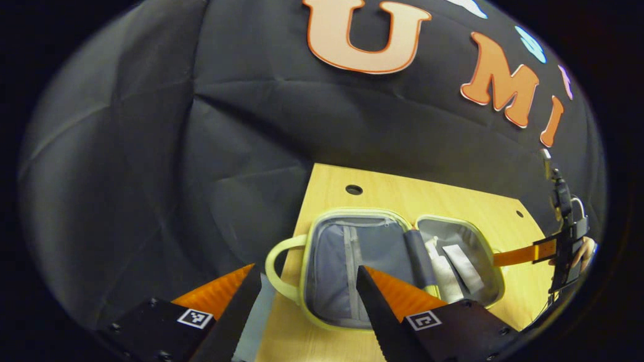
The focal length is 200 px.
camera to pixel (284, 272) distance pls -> Its depth is about 31.6 cm.
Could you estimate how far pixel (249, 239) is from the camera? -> Pixel (249, 239) sits about 77.1 cm away.
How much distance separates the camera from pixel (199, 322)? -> About 5.2 cm from the camera.
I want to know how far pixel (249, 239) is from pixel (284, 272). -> That's roughly 52.5 cm.
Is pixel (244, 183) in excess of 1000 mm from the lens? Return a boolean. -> False
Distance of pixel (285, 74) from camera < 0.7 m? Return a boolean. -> True
